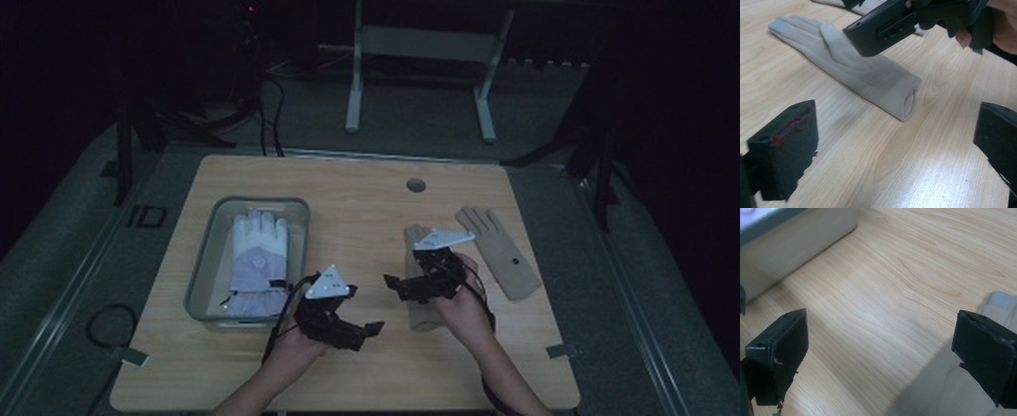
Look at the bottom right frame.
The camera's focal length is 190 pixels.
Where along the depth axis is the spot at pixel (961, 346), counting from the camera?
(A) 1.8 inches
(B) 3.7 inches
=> B
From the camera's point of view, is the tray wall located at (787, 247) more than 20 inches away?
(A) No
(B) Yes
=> A
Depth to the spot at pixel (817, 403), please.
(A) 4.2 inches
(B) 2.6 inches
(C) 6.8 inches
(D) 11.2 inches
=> C
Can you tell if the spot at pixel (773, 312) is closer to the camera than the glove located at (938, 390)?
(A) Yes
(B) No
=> B
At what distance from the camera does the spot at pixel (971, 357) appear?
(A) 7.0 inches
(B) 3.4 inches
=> B
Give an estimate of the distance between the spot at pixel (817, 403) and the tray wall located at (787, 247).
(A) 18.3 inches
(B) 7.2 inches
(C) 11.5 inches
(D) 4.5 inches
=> B
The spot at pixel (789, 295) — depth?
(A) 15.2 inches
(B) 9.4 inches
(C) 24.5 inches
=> B
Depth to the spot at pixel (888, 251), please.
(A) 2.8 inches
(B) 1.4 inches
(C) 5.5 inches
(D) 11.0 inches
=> D
